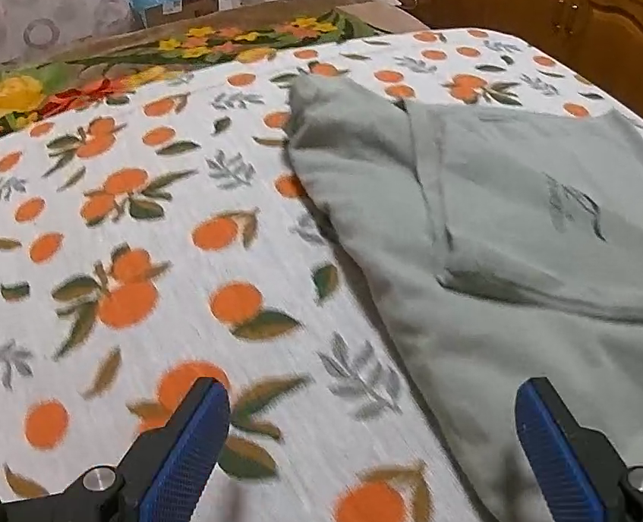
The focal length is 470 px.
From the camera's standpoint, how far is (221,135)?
0.263m

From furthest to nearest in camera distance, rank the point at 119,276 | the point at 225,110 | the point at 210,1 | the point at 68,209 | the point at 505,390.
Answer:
the point at 210,1, the point at 225,110, the point at 68,209, the point at 119,276, the point at 505,390

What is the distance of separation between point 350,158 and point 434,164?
3.9 centimetres

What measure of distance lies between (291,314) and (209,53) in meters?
0.993

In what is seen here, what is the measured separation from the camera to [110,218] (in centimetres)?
21.7

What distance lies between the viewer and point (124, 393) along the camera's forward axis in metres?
0.154

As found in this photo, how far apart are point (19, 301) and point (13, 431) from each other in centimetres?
6.4

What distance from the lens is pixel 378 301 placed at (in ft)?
0.546

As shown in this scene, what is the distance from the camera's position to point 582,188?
209mm

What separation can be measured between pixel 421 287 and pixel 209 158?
0.144m

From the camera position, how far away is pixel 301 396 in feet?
0.502

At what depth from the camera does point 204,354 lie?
0.542 ft

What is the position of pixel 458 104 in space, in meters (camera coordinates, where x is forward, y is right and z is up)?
(0.270, 0.083, 0.097)

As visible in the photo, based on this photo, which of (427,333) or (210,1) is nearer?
(427,333)

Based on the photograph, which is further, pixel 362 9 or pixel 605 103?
pixel 362 9

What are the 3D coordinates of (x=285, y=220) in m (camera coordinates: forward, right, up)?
(0.212, -0.017, 0.018)

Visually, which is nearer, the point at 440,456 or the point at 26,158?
the point at 440,456

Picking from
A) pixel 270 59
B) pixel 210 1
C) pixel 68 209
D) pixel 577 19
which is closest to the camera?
pixel 68 209

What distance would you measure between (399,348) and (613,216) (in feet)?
0.410

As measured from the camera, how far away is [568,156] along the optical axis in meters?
0.233

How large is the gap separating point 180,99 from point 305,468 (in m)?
0.251

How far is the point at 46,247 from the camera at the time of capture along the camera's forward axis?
0.675ft

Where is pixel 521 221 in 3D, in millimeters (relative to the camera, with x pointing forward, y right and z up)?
(184, 83, 17)
